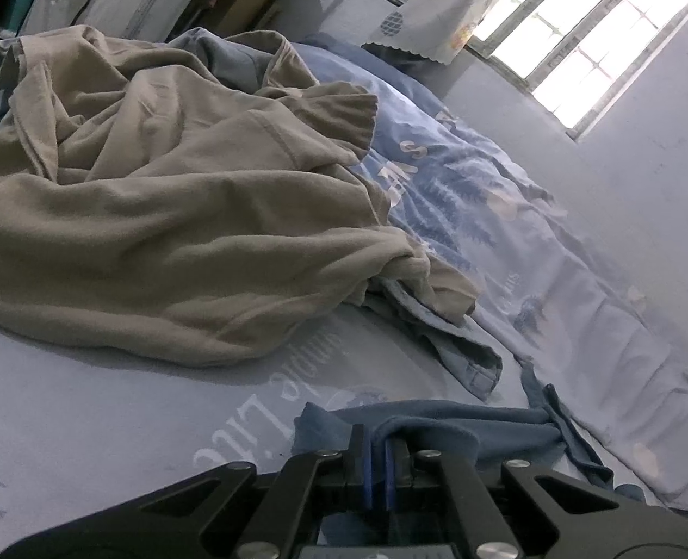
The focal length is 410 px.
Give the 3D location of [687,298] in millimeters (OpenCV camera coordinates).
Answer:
(1265, 21, 1111)

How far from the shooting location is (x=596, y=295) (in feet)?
2.731

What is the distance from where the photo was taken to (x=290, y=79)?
37.1 cm

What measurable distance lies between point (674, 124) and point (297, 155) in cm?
147.2

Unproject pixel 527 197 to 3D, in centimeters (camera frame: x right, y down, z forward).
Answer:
(49.3, -23.6, 101.6)

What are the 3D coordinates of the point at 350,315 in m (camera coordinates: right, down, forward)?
(0.006, 0.031, 0.353)

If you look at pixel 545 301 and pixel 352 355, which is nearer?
pixel 352 355

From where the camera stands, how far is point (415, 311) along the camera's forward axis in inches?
14.90

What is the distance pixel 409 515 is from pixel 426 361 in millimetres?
297

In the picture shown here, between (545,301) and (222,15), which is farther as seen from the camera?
(222,15)

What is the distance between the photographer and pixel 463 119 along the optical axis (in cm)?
123.1

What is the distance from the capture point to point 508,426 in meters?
0.320

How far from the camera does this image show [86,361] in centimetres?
16.1

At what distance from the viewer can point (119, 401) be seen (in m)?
0.158

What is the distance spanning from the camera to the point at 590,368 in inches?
28.89

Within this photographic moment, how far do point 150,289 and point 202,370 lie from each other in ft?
0.167

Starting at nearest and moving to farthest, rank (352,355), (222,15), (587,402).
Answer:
(352,355) < (587,402) < (222,15)

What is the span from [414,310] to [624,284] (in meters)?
0.995

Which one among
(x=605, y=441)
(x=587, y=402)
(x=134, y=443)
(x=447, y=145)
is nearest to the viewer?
(x=134, y=443)

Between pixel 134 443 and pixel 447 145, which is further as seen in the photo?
pixel 447 145

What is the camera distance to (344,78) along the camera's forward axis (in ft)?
2.986

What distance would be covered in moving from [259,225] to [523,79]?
140.2 cm

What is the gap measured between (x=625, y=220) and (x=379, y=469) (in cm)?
143.3
